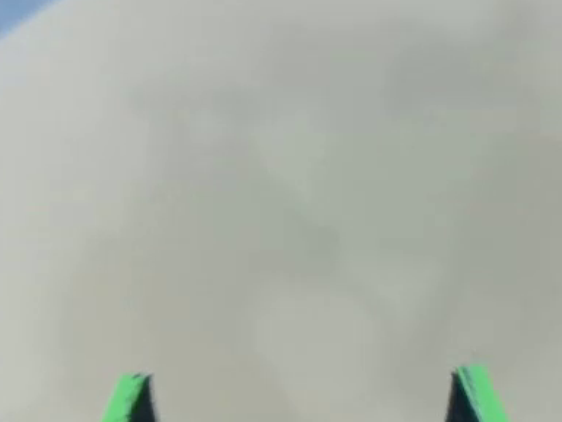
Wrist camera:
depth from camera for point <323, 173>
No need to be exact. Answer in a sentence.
The picture puts point <323, 173> at a depth of 36 centimetres.
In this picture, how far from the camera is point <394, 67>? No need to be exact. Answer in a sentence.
Looking through the camera, point <394, 67> is about 38 centimetres away.
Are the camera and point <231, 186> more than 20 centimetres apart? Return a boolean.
True
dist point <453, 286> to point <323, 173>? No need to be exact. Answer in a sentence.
As the crow flies, point <453, 286> to point <323, 173> is 12 centimetres.
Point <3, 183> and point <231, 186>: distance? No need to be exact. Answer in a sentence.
Point <231, 186> lies at a distance from point <3, 183> of about 17 centimetres.
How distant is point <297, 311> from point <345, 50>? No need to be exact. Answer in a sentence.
The actual distance between point <345, 50> and point <297, 311> is close to 19 centimetres.
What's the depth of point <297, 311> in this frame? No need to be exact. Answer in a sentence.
The camera depth at point <297, 311> is 34 centimetres.
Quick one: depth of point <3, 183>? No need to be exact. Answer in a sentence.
In camera coordinates, point <3, 183> has a depth of 36 centimetres.
